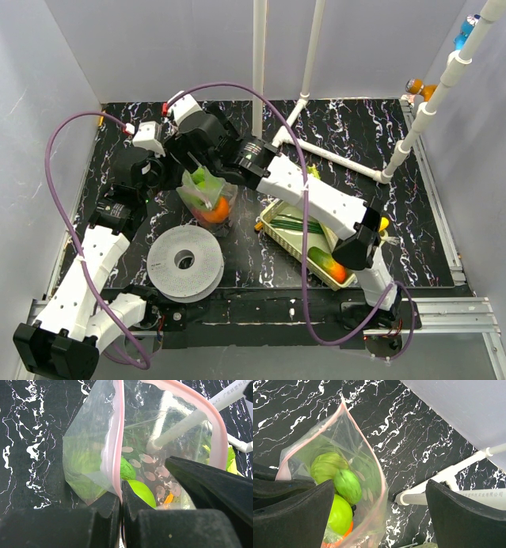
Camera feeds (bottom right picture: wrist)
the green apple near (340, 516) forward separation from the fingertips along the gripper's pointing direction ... 1 cm.
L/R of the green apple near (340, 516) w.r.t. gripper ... Left.
